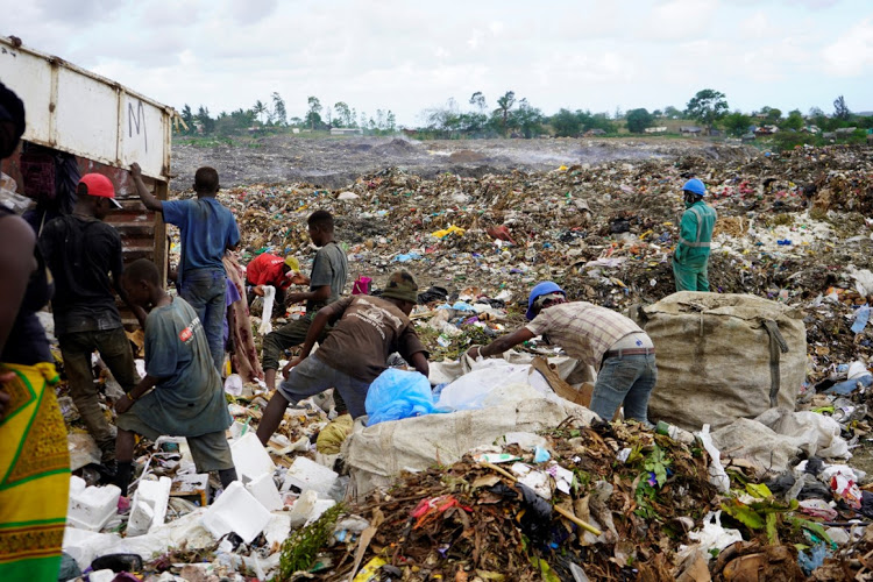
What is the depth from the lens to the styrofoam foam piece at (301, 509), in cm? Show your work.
Opposite edges: (312, 490), (292, 527)
Actual size parallel to the image plane ≈ 19.8 cm
Size in pixels = √((312 - 292)² + (527 - 490)²) = 42 px
Focal length ≈ 700 px
Distance from the camera = focal length × actual size / size in pixels = 700 × 19.8 / 42 = 330.0 cm
